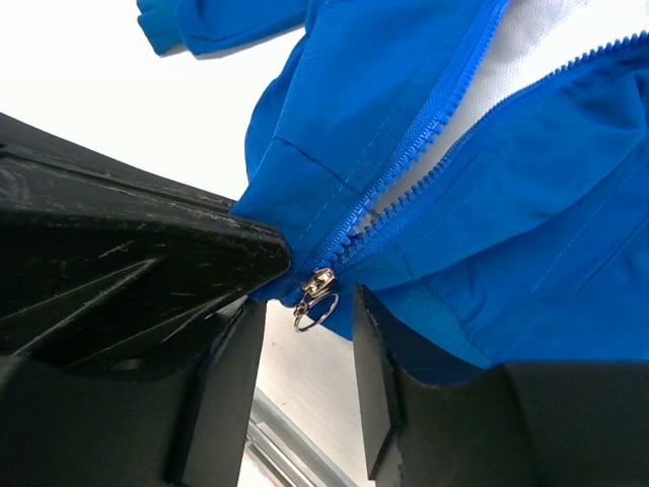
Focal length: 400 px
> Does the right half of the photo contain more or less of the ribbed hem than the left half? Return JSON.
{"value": "less"}
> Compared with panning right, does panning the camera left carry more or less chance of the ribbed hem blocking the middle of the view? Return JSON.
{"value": "more"}
